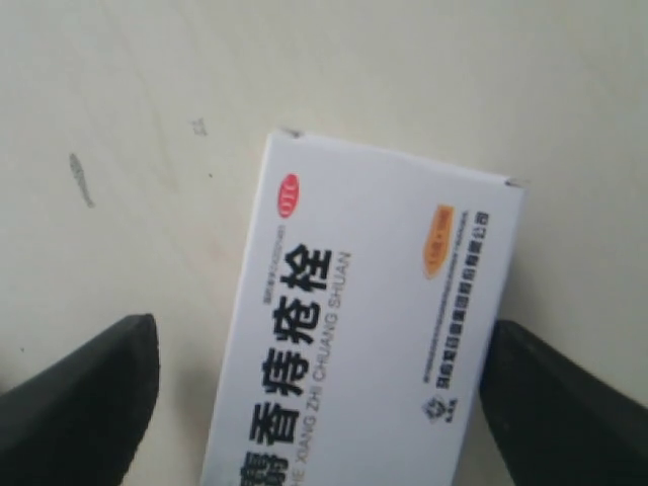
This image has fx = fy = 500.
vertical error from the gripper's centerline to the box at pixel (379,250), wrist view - 0.03m up.
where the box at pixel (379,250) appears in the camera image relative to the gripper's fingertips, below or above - Above.
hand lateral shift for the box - 0.01m to the right.
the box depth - 0.11m.
